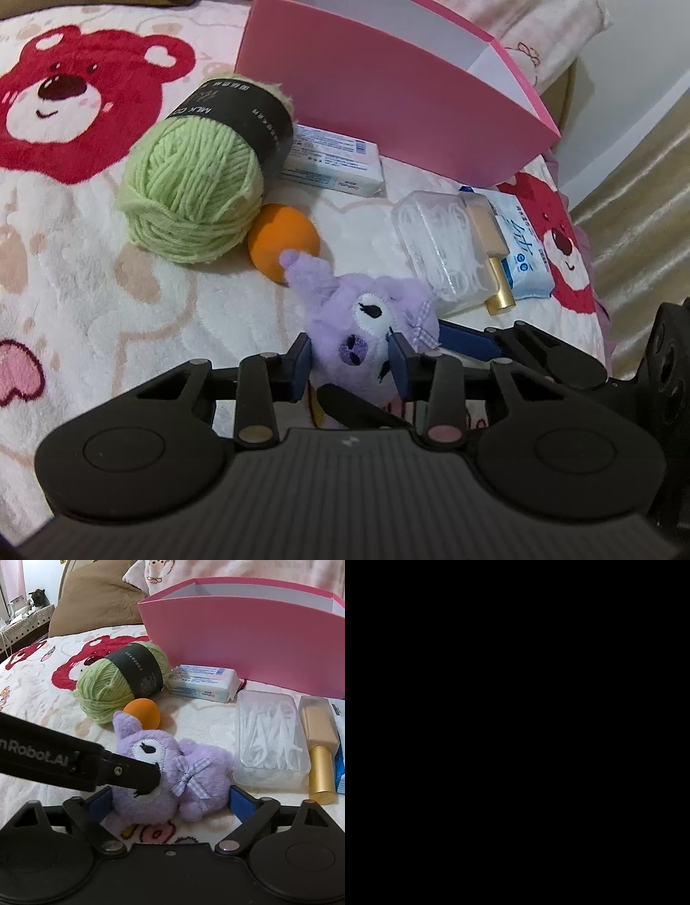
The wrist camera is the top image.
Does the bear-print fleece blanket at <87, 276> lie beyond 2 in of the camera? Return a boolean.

true

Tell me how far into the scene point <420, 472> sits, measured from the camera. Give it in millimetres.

Maybe 49 mm.

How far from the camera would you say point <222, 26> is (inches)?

Approximately 10.6 in.

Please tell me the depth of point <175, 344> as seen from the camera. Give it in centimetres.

About 14.2 cm from the camera.

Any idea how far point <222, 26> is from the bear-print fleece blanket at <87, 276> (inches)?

Close to 12.5 in.

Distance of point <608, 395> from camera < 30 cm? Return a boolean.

true

